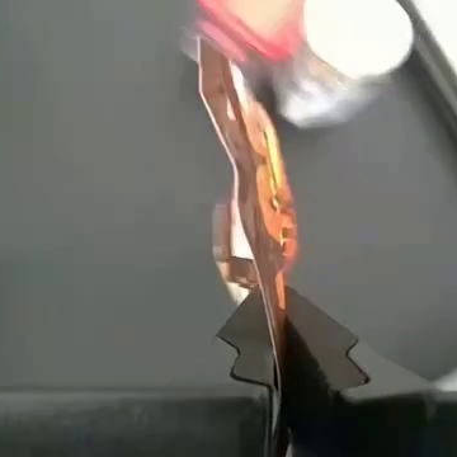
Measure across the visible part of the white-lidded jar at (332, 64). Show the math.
Real size: about 7.1 cm
Edge pixels: (284, 64), (401, 64)
Size in the image = 401 - 284 = 117 px
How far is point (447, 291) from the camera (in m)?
0.324
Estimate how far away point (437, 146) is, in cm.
33.2
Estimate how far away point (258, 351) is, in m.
0.070
